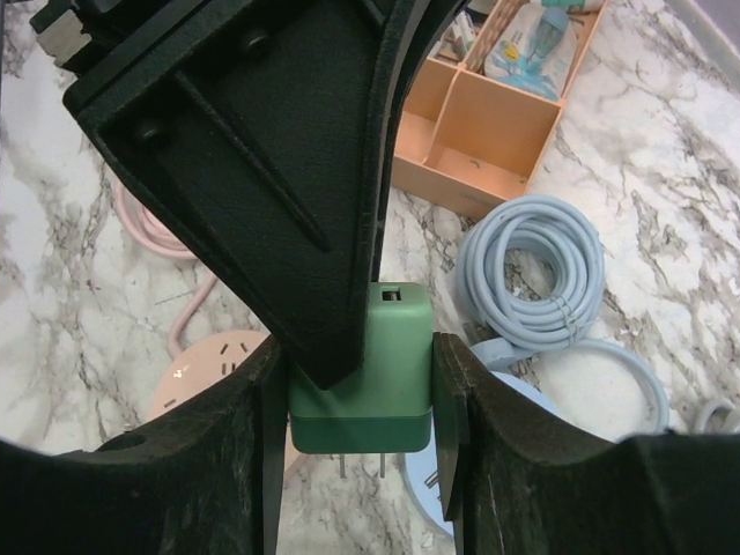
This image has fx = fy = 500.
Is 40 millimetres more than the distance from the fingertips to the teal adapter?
yep
